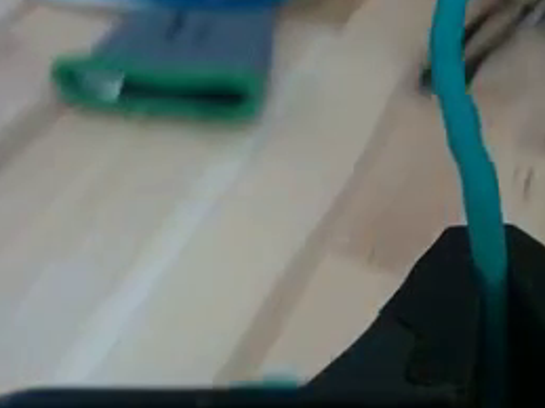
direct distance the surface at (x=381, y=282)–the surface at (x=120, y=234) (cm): 9.1
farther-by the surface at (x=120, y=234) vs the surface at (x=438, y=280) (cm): 16.7
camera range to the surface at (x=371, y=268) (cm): 23.9
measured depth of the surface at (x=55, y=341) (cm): 22.7
